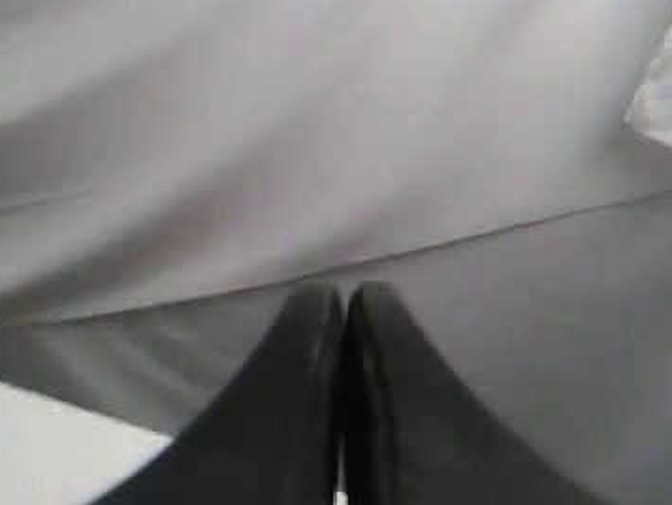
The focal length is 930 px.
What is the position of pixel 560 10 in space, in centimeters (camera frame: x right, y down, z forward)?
(27.0, -29.1, 109.6)

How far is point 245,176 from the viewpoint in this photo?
1.277m

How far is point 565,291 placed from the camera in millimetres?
1230

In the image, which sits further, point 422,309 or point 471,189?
point 422,309

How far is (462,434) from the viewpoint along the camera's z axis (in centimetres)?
8.1

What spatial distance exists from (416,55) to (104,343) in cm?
66.5

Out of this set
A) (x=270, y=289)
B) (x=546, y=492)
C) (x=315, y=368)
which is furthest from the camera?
(x=270, y=289)

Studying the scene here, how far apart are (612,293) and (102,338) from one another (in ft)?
2.469

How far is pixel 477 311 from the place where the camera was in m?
1.270

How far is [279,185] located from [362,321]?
1.170m

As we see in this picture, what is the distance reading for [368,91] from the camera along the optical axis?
1.190 meters

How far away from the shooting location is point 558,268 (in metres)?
1.222

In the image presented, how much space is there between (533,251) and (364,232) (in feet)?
0.737

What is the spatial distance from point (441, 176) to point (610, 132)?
0.716 feet

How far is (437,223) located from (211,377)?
434 mm

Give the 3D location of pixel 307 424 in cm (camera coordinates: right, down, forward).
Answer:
(-0.2, 1.5, 8.2)

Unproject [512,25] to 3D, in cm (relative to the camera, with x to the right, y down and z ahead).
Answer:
(21.7, -27.7, 111.5)

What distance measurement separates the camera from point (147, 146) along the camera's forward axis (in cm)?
129.8

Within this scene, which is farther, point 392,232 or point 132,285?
point 132,285

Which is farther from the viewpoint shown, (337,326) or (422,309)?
(422,309)

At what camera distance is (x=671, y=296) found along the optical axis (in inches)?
47.19

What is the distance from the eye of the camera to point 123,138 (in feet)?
4.277

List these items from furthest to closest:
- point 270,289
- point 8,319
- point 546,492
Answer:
1. point 8,319
2. point 270,289
3. point 546,492
